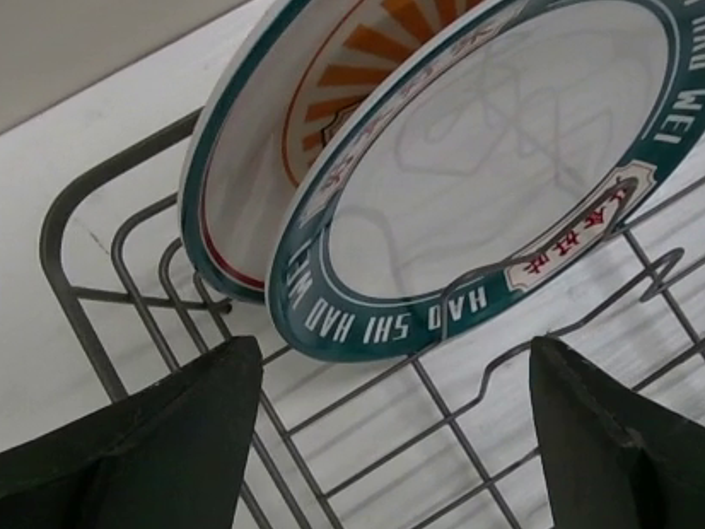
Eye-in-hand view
Measured from the camera, is the point at [147, 367] farther than the point at [664, 137]? yes
Tell me how far into the scene the point at [460, 502] sits, measured from the camera. 28.5 cm
Can you see whether the point at [137, 437] or the point at [687, 304] is farther from the camera? the point at [687, 304]
What depth does the camera see the point at [4, 282] at? 30.5 cm
